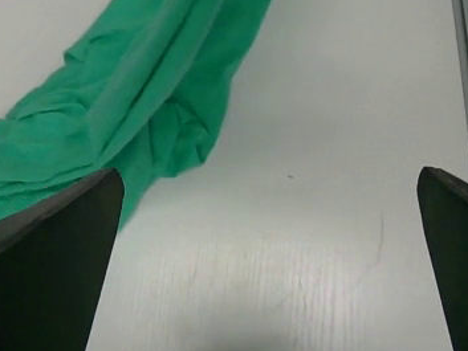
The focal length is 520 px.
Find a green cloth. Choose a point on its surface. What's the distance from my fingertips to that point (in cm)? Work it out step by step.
Where the fingertips would meet: at (267, 181), depth ≈ 14.9 cm
Green cloth: at (133, 103), depth ≈ 30.5 cm
Forward = object depth - fingertip depth = 30.5 - 14.9 = 15.6 cm
Right of the fingertips ≈ -8.0 cm
Down from the fingertips ≈ -2.7 cm
Distance = √(forward² + right² + down²) = √(15.6² + (-8.0)² + (-2.7)²) = 17.7 cm
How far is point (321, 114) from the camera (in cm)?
50.4
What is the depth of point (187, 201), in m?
0.47
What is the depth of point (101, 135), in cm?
33.0
